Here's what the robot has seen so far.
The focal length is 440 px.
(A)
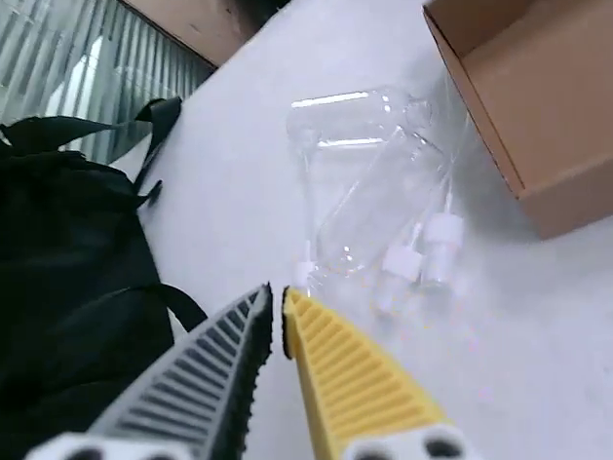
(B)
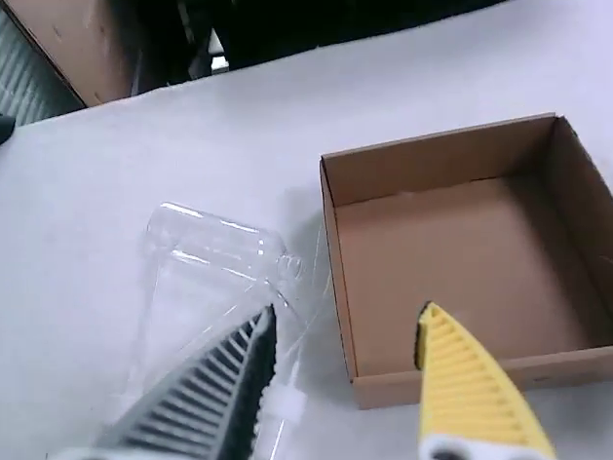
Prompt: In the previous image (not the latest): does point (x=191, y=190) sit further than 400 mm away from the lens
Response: yep

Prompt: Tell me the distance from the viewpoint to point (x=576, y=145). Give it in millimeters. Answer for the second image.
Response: 248 mm

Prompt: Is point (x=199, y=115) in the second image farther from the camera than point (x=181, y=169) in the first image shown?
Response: nope

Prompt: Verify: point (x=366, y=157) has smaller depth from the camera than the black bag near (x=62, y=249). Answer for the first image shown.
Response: yep

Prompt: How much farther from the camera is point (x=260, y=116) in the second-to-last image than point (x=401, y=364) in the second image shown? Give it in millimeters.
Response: 190 mm

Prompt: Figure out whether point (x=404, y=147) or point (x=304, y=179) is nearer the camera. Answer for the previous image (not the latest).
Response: point (x=404, y=147)

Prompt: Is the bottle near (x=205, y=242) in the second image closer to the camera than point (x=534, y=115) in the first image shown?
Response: nope

